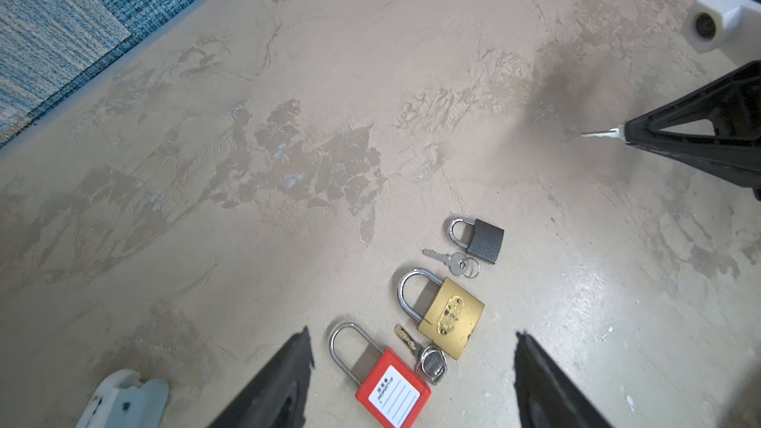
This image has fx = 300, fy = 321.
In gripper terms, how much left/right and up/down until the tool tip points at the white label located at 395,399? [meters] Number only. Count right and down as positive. (-0.011, +0.151)
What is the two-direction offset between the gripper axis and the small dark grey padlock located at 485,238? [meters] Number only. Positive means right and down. (+0.071, +0.083)
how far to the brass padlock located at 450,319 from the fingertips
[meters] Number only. 0.168
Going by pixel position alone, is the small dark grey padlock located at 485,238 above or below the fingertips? above
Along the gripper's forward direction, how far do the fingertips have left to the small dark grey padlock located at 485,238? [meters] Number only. 0.164
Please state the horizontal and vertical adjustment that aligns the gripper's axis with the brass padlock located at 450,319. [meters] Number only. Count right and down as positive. (+0.034, +0.121)
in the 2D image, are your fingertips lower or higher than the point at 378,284 lower
